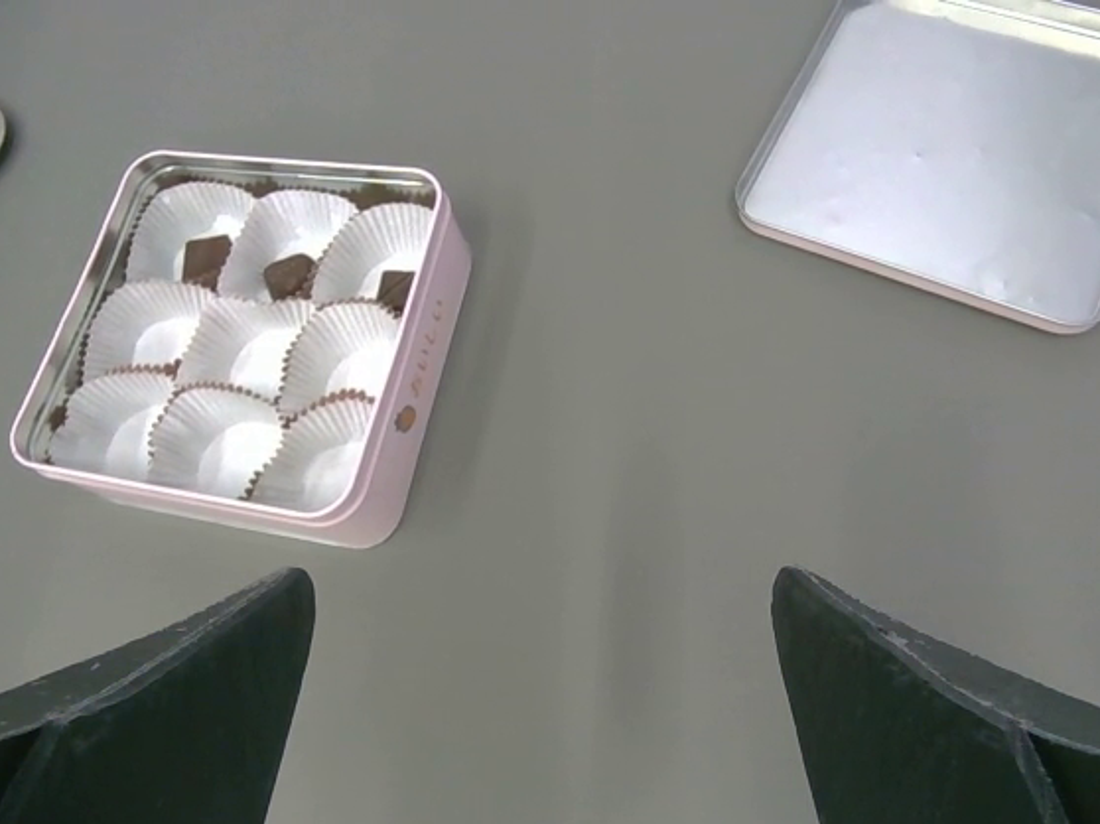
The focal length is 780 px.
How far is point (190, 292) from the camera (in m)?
0.406
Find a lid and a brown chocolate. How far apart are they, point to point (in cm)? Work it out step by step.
Lid: at (968, 148), depth ≈ 39.0 cm
Brown chocolate: at (286, 276), depth ≈ 41.2 cm
Offset in the image plane ≈ 36.0 cm
Depth offset = 41.2 − 39.0 = 2.2 cm
Straight-line distance = √(offset in the image plane² + depth offset²) = √(36.0² + 2.2²) = 36.1 cm
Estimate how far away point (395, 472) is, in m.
0.361
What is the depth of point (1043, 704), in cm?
8.3
